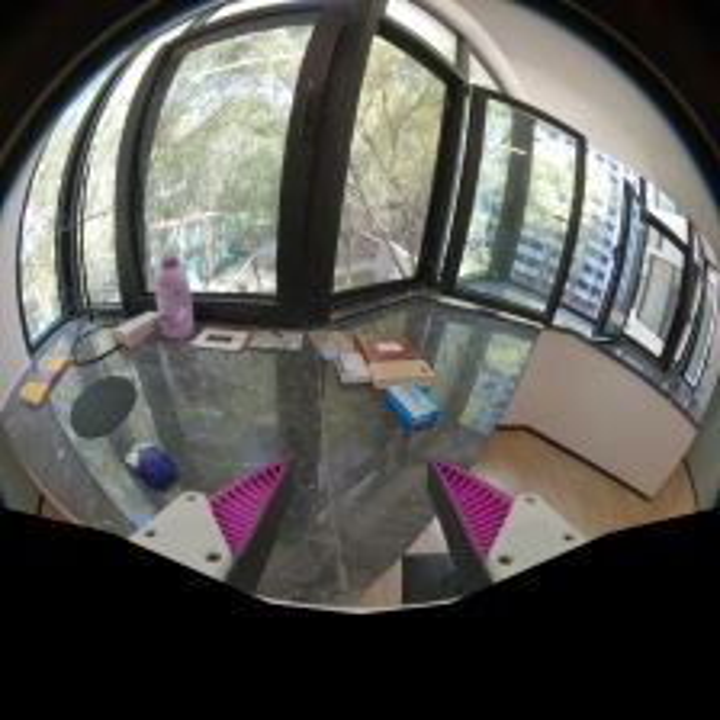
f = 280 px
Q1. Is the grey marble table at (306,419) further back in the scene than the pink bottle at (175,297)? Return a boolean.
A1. False

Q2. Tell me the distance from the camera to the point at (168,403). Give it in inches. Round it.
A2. 19

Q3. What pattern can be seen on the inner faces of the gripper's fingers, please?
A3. Parallel ridges or slats

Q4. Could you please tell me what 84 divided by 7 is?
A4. 84 divided by 7 is 12.

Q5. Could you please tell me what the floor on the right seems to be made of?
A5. Wood or wood-look flooring

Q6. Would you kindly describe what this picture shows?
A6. A wide-angle view shows a two-fingered gripper over a dark stone surface by large windows, with a bottle, several small boxes and a few other items on it, and trees outside.

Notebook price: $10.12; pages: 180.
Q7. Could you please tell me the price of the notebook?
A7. The notebook costs $10.12.

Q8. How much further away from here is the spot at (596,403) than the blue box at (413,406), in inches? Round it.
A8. 32

